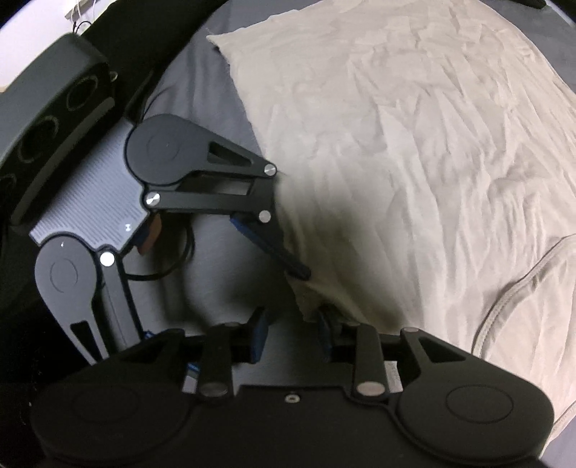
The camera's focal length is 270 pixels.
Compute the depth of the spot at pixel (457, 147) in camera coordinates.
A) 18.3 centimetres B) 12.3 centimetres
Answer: A)
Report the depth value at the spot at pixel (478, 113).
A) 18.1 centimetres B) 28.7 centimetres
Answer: A)
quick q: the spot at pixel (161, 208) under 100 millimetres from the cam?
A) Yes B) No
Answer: B)
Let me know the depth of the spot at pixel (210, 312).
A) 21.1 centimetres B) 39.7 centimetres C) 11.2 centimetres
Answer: A)
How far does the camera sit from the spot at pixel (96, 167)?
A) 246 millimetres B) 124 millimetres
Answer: B)
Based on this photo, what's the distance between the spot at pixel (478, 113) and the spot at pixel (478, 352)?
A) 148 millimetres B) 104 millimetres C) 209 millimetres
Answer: C)
